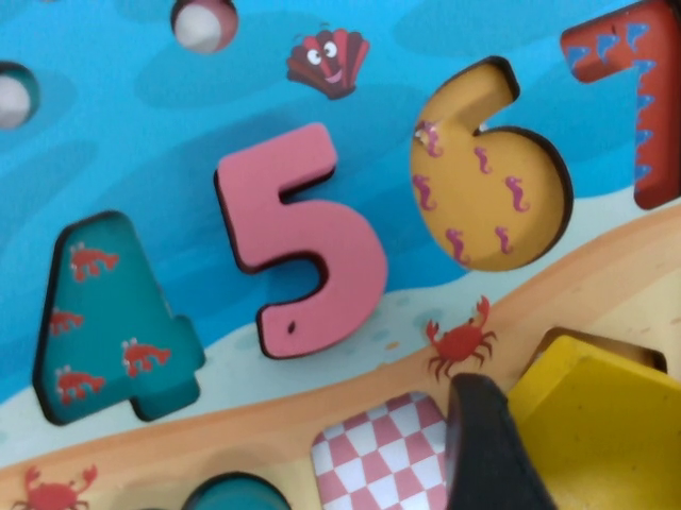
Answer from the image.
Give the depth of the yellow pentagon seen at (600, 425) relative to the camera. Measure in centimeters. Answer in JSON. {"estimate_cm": 11.2}
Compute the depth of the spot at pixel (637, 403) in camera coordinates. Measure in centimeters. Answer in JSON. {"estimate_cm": 11.2}
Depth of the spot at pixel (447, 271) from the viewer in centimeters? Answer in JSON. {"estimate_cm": 13.8}
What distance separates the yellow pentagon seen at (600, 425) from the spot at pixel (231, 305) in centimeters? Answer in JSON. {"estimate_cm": 7.3}
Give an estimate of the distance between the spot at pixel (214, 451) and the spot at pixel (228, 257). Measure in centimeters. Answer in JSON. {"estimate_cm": 3.9}
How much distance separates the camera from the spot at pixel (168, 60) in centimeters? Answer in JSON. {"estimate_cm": 13.5}
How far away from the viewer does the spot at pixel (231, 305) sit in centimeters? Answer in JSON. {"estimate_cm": 13.3}
